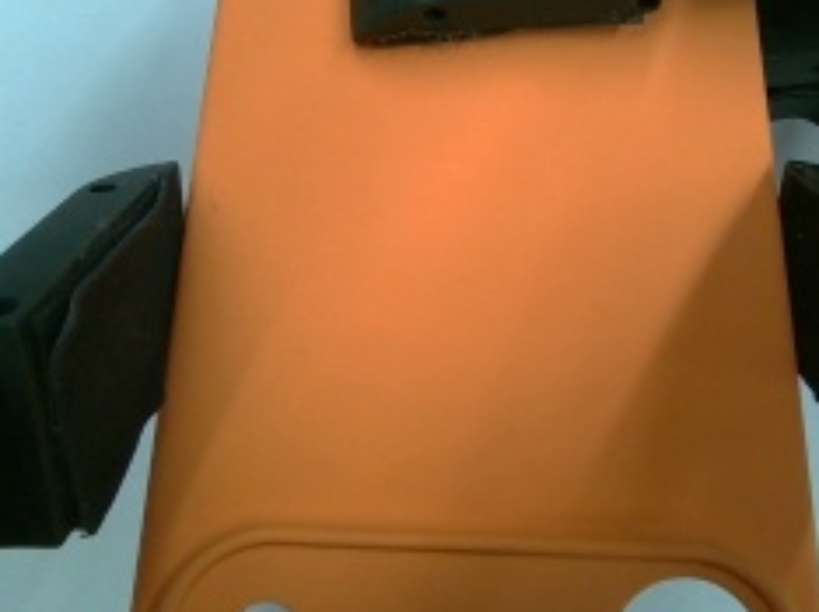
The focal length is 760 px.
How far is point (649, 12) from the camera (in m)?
0.090
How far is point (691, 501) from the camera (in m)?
0.077
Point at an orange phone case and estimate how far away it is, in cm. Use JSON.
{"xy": [477, 424], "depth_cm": 7.9}
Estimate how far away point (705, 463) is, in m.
0.078
